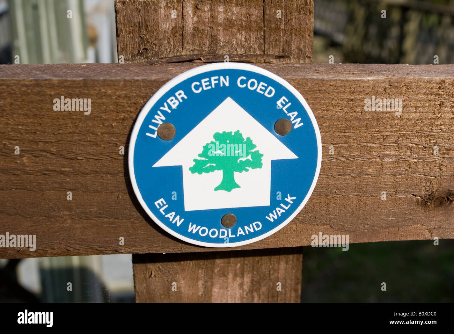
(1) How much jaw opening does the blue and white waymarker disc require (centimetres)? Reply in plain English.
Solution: Maybe 9.0 centimetres.
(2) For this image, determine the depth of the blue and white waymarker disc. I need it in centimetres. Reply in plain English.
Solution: The depth is 29.2 centimetres.
